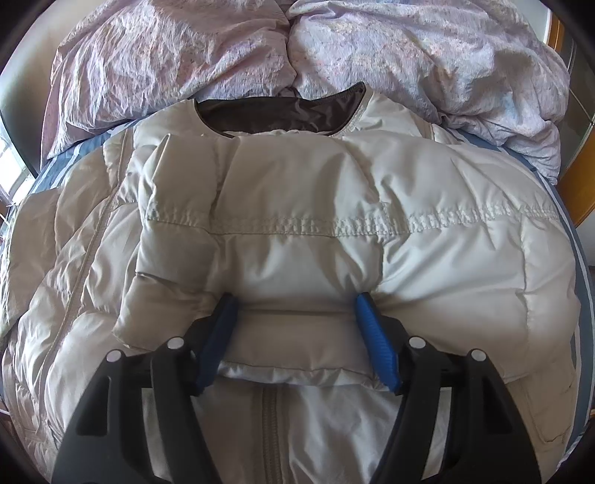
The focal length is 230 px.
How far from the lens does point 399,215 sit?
10.8cm

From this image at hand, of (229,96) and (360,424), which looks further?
(229,96)

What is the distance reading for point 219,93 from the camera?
236mm

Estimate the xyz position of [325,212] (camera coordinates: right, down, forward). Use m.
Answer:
(0.014, -0.015, 0.111)

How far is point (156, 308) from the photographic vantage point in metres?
0.090

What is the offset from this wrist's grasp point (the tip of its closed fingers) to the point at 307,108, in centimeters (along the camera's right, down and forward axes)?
(1.0, -17.6, 8.0)

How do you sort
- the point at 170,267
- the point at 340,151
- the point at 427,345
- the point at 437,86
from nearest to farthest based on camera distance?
the point at 427,345, the point at 170,267, the point at 340,151, the point at 437,86

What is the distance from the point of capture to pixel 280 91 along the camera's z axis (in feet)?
0.783

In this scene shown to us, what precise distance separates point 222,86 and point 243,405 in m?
0.312

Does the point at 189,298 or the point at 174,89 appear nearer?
the point at 189,298

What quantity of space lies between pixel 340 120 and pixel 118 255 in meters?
0.224

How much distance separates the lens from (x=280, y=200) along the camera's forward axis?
0.359ft

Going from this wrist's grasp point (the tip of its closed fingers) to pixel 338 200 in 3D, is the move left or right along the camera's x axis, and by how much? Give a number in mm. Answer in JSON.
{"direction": "right", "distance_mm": 20}

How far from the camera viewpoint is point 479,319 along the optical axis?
8.5cm

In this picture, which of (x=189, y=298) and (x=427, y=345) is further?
(x=189, y=298)

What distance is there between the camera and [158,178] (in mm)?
92

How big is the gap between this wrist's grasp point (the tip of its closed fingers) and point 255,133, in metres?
0.160

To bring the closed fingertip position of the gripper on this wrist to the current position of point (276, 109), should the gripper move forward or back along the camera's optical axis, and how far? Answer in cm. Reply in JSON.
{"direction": "forward", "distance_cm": 7.9}

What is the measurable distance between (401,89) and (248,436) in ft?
1.117

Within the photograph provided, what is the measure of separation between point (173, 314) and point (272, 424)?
0.068 m

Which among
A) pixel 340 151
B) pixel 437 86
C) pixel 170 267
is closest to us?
pixel 170 267

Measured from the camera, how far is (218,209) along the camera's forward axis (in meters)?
0.108

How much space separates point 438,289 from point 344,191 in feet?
0.229

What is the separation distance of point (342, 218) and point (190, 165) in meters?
0.081

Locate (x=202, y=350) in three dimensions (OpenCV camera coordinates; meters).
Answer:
(-0.033, 0.038, 0.069)

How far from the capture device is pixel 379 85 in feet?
0.703

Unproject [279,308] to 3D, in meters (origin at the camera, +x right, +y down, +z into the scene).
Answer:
(-0.008, 0.033, 0.110)
